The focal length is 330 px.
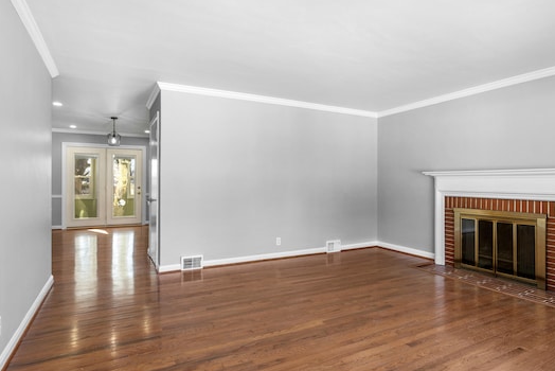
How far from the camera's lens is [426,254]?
5.44 meters

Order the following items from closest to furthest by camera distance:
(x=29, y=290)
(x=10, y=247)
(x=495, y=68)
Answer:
1. (x=10, y=247)
2. (x=29, y=290)
3. (x=495, y=68)

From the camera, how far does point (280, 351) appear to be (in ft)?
8.03

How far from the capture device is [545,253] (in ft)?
13.1

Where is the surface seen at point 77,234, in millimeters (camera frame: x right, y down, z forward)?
(-4676, 1152, 7508)

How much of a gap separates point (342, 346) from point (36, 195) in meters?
3.08

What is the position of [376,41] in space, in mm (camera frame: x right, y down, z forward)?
(948, -1383, 3199)

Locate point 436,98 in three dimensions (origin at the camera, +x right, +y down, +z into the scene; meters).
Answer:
(2.47, -1.36, 5.23)

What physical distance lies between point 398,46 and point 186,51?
2138 millimetres

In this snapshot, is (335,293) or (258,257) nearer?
(335,293)

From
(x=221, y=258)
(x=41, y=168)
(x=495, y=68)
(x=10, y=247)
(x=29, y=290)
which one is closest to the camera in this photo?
(x=10, y=247)

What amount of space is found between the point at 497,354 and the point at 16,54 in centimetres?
421

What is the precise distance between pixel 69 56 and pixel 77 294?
2.60m

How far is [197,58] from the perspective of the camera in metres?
3.55

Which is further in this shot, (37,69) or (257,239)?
(257,239)

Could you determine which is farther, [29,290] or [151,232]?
[151,232]

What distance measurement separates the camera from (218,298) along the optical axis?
11.6 ft

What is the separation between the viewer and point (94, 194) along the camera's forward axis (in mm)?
8717

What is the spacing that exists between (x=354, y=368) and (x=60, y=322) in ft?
8.18

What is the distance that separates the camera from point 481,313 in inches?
128

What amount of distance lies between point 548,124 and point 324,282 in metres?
3.26

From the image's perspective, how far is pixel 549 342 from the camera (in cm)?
267

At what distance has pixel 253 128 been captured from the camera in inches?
200
